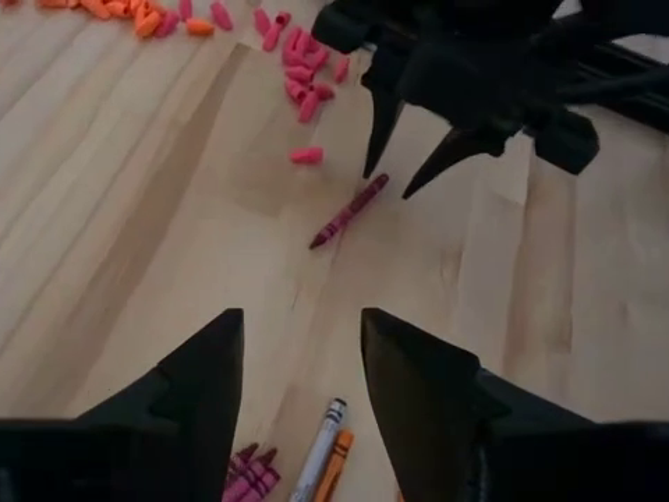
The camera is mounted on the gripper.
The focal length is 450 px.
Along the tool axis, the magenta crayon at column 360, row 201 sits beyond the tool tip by 23.4 cm.
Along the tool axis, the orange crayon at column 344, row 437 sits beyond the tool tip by 11.3 cm.
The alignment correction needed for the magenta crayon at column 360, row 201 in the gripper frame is 5.6 cm right and 2.2 cm down.
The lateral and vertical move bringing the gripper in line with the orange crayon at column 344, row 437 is 3.3 cm right and 13.3 cm down.
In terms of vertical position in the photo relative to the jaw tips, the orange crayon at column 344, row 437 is further down.
